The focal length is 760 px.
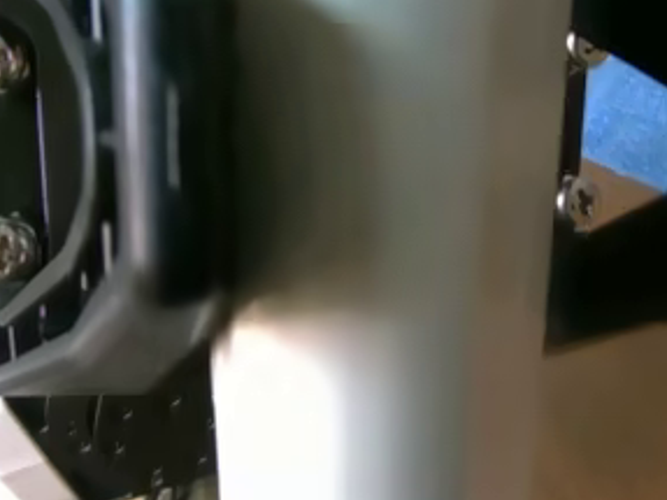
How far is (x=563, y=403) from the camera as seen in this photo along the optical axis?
44.5cm

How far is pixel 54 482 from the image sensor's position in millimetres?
226

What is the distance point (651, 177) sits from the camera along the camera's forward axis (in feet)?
1.445

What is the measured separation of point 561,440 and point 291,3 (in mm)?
430

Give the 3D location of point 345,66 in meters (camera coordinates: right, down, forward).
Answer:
(0.001, -0.012, 0.049)

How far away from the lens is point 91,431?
0.218 metres

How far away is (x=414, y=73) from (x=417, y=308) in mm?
15

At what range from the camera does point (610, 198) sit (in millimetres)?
468

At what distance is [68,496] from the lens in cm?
22.8

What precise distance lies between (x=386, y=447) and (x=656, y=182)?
0.427 m

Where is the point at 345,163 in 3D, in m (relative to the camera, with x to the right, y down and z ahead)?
(0.001, -0.006, 0.050)

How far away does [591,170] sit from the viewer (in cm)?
49.5

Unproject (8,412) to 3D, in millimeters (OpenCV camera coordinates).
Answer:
(-93, 47, 218)

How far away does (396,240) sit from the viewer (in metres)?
0.051

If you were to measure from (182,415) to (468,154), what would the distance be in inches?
7.13

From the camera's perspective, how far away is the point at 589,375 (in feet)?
1.415
